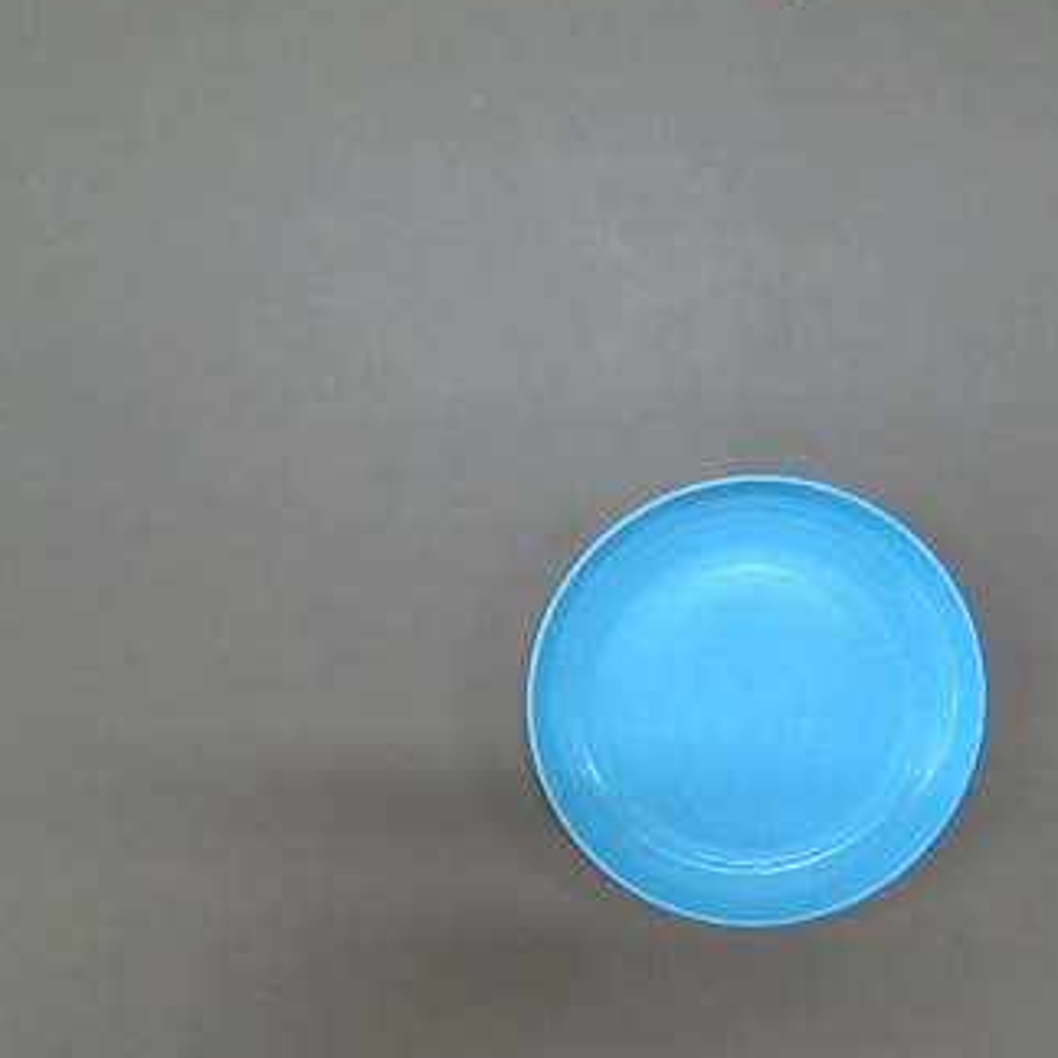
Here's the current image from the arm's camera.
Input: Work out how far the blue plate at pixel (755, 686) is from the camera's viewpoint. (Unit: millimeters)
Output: 565 mm
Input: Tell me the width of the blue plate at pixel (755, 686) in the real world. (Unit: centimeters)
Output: 19.6 cm
